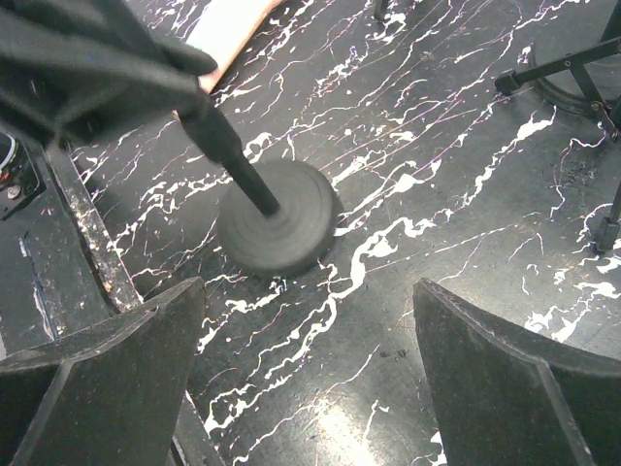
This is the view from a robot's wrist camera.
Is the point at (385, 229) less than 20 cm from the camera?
no
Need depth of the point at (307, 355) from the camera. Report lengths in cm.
30 cm
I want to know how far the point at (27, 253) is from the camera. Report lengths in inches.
17 in
